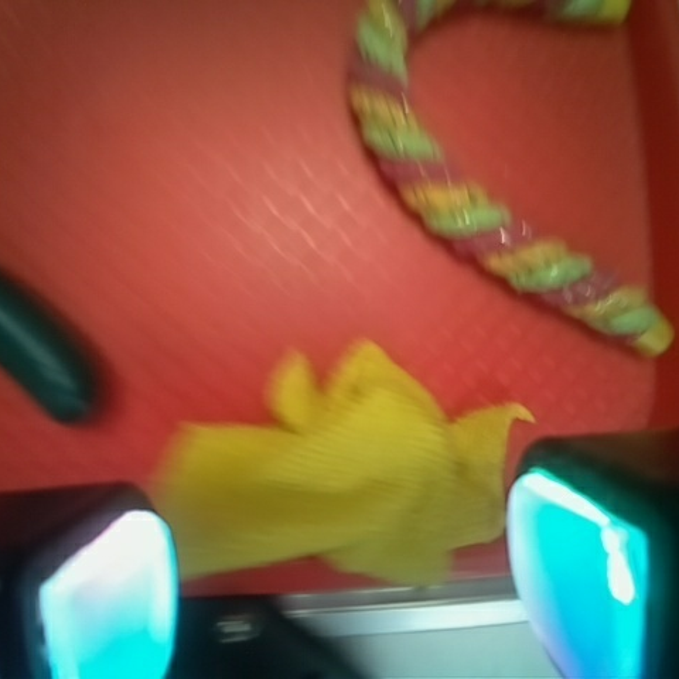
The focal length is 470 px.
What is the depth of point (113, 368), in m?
0.168
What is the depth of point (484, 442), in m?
0.173
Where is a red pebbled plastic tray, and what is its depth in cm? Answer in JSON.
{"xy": [171, 170], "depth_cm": 16.8}
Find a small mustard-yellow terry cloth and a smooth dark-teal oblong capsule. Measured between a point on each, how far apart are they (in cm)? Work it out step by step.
Small mustard-yellow terry cloth: pixel (340, 481), depth ≈ 16.6 cm
Smooth dark-teal oblong capsule: pixel (9, 340), depth ≈ 14.9 cm
Offset across the image ≈ 12.1 cm
Depth offset = 16.6 - 14.9 = 1.7 cm
Straight-line distance = sqrt(offset across the image^2 + depth offset^2) = sqrt(12.1^2 + 1.7^2) = 12.2 cm
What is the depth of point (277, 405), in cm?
16.9
